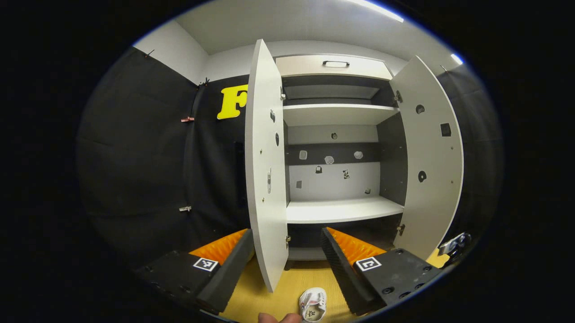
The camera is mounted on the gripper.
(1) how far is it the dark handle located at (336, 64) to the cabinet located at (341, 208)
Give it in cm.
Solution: 68.7 cm
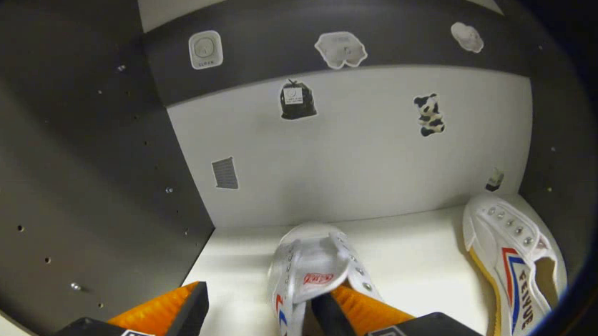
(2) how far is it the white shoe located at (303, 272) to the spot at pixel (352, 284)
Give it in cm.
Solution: 3.6 cm
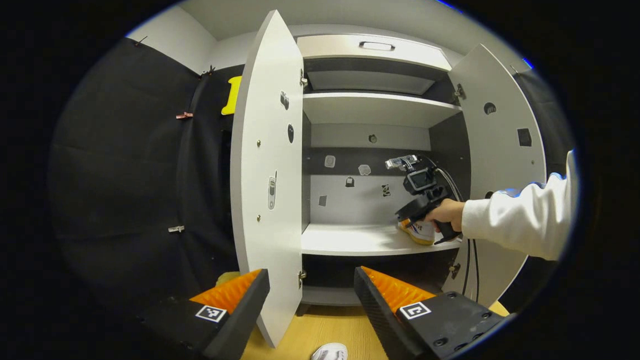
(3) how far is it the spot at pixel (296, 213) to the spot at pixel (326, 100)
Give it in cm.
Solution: 35.4 cm
